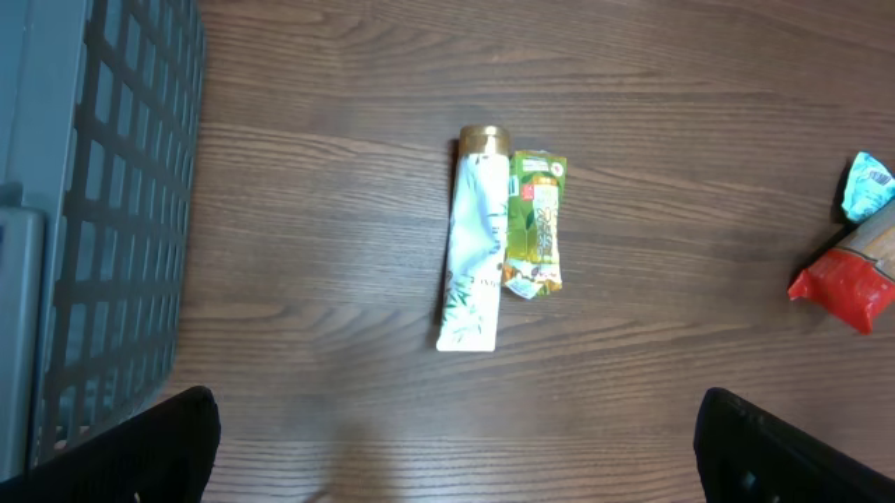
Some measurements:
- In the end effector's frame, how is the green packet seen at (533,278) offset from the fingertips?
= Right: 3.0 in, then down: 5.2 in, then forward: 11.6 in.
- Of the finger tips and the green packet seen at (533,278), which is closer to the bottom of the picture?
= The finger tips.
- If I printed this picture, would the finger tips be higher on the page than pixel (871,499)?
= Yes.
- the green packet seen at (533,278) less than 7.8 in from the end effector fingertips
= No.
